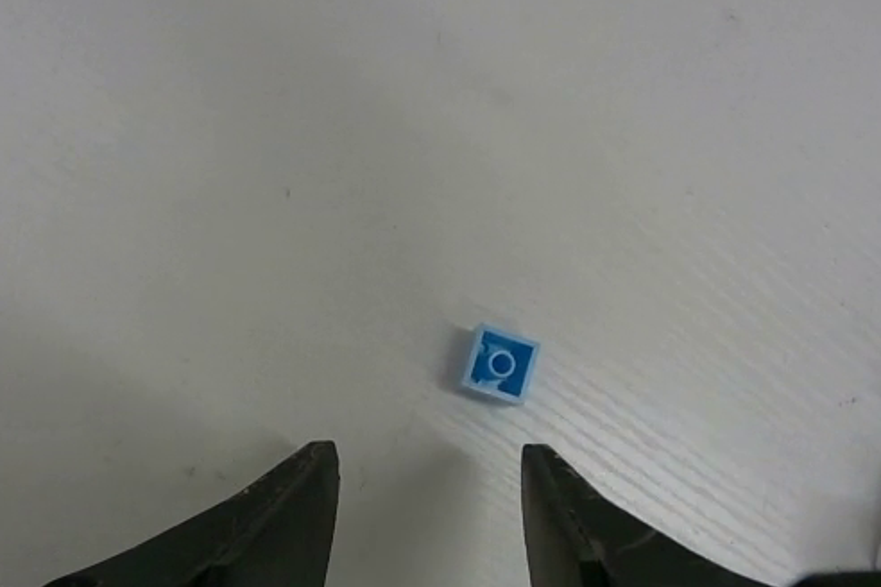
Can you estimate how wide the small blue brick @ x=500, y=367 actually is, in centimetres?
1.6 centimetres

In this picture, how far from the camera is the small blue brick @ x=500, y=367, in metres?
0.172 metres

